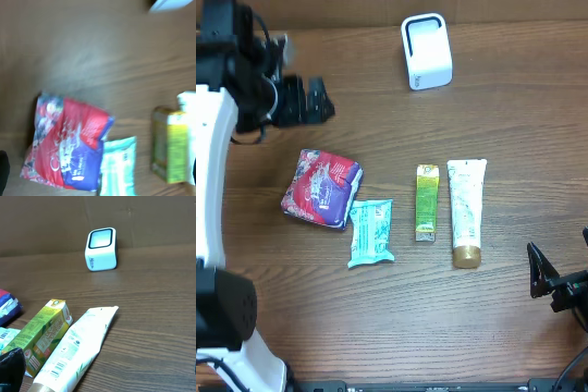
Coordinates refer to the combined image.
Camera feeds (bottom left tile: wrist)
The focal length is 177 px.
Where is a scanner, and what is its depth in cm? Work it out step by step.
Position in the image: (102, 248)
Edges: (85, 249), (117, 249)
Size in the image = 117 - 85 = 32 px
True size ≈ 9.5 cm
Distance from the camera = focal length * true size / size in the image = 177 * 9.5 / 32 = 52.5 cm
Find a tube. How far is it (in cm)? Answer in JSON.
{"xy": [79, 346], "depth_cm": 28.4}
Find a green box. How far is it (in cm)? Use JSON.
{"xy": [43, 334], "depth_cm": 29.7}
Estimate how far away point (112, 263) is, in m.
0.516
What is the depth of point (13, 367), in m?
0.085
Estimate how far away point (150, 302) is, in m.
0.375
